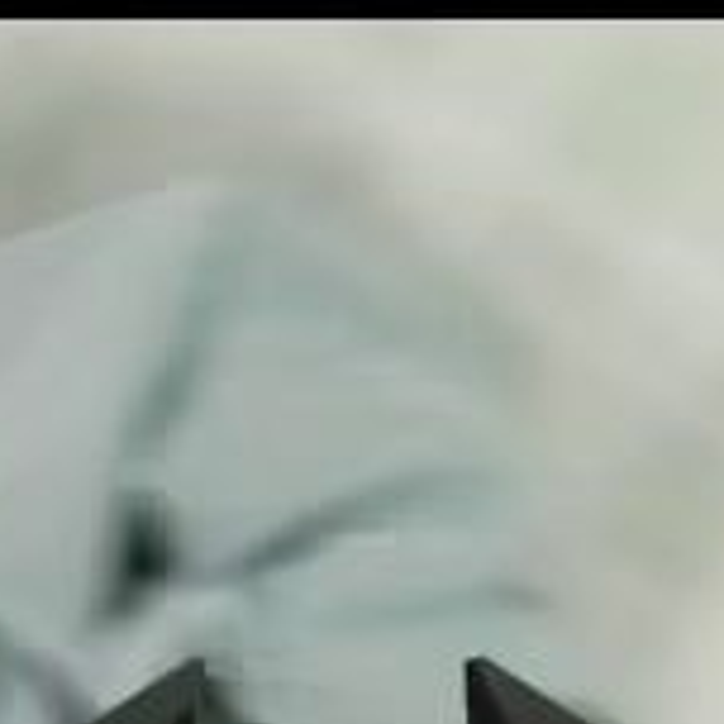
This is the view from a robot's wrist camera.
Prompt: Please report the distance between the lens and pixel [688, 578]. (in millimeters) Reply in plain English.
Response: Pixel [688, 578] appears at a camera distance of 331 mm.

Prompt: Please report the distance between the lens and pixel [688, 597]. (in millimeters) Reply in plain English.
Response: Pixel [688, 597] appears at a camera distance of 331 mm.

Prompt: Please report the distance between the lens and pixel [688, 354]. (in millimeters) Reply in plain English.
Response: Pixel [688, 354] appears at a camera distance of 327 mm.

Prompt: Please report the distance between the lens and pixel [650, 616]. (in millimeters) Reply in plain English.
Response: Pixel [650, 616] appears at a camera distance of 331 mm.

